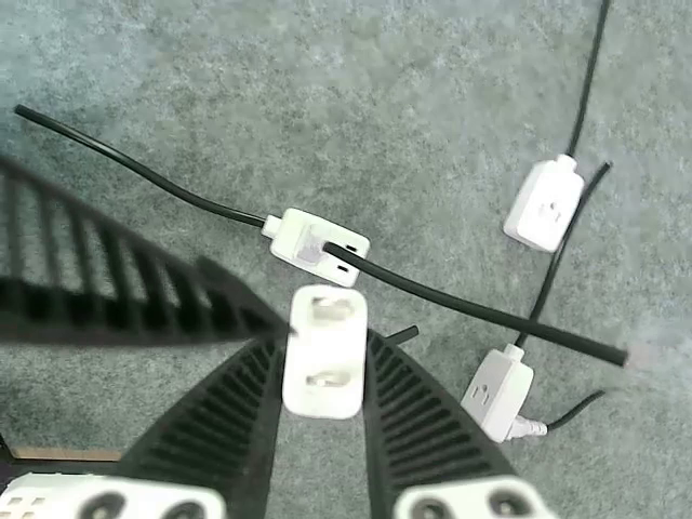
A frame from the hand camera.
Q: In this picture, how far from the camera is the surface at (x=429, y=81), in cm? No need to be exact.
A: Around 29 centimetres.
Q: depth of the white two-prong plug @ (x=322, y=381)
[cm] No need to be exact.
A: About 11 centimetres.
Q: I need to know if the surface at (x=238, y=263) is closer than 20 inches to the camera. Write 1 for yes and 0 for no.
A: 1
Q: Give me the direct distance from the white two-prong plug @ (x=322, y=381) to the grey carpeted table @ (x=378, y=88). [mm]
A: 213 millimetres or so.
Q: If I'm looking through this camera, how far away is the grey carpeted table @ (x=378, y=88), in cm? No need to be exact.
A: About 28 centimetres.
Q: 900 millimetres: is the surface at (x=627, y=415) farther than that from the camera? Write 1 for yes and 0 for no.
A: 0
